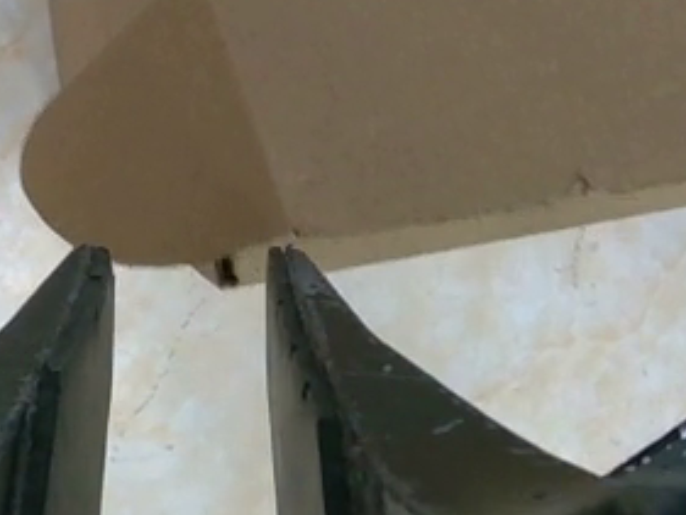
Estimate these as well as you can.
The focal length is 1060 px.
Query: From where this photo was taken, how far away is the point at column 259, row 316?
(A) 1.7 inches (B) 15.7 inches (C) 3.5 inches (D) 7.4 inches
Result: (B)
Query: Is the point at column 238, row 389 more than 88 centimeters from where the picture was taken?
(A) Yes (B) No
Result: (B)
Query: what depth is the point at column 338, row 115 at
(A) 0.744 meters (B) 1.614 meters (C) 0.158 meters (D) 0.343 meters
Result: (C)
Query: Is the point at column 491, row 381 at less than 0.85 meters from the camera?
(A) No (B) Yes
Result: (B)
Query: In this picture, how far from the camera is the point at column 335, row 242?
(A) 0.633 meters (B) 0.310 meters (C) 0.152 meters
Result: (C)
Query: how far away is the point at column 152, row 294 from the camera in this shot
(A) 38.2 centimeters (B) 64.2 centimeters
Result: (A)
